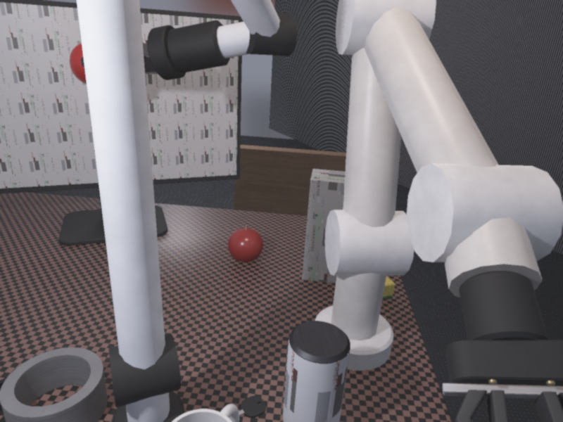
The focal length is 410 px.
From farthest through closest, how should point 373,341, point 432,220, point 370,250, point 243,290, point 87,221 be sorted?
point 87,221, point 243,290, point 373,341, point 370,250, point 432,220

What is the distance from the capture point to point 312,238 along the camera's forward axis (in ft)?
2.416

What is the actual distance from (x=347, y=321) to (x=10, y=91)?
739mm

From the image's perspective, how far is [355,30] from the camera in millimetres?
465

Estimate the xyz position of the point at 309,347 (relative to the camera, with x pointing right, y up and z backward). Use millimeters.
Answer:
(29, -141, -423)

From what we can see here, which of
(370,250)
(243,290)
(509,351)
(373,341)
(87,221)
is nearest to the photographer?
(509,351)

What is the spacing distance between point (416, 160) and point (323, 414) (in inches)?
11.14

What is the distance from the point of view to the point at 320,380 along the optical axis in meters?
0.418

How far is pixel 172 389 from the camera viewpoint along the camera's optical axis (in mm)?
412

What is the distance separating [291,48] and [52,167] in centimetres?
57.2

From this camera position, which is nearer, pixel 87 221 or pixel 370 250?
pixel 370 250

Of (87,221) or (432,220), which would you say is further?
(87,221)

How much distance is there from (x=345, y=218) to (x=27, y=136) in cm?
67.1

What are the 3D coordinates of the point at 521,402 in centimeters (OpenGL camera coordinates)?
(81.0, -64.8, -138.5)

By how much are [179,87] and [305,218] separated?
16.95 inches

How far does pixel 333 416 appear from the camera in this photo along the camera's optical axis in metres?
0.447

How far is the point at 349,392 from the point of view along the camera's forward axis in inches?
20.74

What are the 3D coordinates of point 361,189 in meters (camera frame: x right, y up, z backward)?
(0.099, 0.027, -0.507)

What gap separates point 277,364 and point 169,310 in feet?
0.682

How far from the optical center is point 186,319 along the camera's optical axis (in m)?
0.644

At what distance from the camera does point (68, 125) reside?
82.7cm

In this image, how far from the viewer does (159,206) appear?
1035mm
